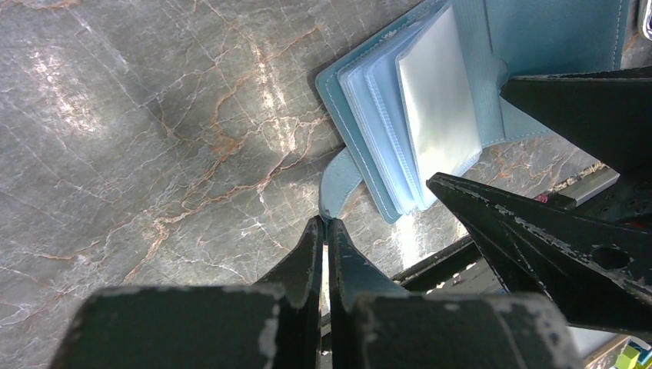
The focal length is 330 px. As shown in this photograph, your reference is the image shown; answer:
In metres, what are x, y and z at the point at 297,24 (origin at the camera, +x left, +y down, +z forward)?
(0.015, -0.070, 0.145)

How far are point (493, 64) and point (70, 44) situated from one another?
19.4 centimetres

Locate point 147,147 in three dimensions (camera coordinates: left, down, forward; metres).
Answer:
(0.076, -0.016, 0.137)

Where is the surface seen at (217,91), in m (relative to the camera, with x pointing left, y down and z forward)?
(0.048, -0.040, 0.140)

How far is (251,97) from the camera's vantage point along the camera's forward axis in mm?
148

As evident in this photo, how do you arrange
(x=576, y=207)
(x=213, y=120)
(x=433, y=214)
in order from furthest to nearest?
(x=576, y=207)
(x=433, y=214)
(x=213, y=120)

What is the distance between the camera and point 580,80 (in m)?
0.159

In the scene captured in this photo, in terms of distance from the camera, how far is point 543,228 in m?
0.124

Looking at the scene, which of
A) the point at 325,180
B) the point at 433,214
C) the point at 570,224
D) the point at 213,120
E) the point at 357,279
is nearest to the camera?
the point at 357,279

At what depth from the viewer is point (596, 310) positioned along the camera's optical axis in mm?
121

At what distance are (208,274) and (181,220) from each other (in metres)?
0.036

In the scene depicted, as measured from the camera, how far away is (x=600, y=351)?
55.3 cm

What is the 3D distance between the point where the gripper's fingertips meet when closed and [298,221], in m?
0.040

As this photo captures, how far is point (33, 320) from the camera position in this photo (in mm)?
143

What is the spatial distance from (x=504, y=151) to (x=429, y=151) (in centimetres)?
9.4

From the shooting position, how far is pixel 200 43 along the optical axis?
0.429ft

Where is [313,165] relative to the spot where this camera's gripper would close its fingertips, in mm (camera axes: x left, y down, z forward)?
(7, -29, 26)

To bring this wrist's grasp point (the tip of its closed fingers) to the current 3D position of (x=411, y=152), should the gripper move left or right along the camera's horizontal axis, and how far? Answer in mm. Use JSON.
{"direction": "right", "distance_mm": 45}

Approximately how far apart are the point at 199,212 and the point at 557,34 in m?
0.197

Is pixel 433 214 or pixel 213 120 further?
pixel 433 214

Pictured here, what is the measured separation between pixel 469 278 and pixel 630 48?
225 mm

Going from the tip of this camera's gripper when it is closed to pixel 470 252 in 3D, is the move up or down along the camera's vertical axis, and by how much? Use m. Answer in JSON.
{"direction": "down", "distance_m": 0.039}

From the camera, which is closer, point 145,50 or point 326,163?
point 145,50

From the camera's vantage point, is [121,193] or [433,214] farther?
[433,214]

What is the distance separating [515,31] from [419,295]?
18.5cm

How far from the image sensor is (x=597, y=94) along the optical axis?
0.157 metres

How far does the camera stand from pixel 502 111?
199 millimetres
